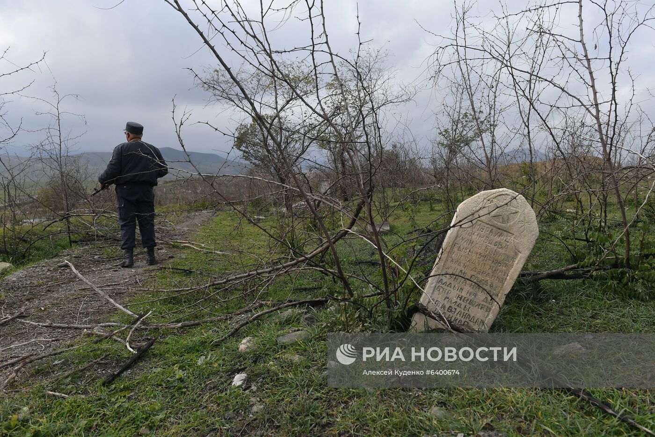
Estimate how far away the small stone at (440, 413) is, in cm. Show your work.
Opposite edges: (429, 411), (450, 415)
True size ~ 11.0 cm
Size in the image = sqrt((450 - 429)**2 + (415 - 411)**2) = 21 px
Focal length ~ 380 px
Distance = focal length * true size / size in the image = 380 * 11.0 / 21 = 199.0 cm
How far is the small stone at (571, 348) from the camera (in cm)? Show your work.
Opposite edges: (553, 352), (585, 348)
True size ~ 20.9 cm
Size in the image = sqrt((585 - 553)**2 + (352 - 348)**2) = 32 px
Distance = focal length * true size / size in the image = 380 * 20.9 / 32 = 248.2 cm
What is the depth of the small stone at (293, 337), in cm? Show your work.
Opposite edges: (277, 342), (310, 332)
True size ~ 25.3 cm
Size in the image = sqrt((310 - 277)**2 + (342 - 332)**2) = 34 px
Distance = focal length * true size / size in the image = 380 * 25.3 / 34 = 282.8 cm
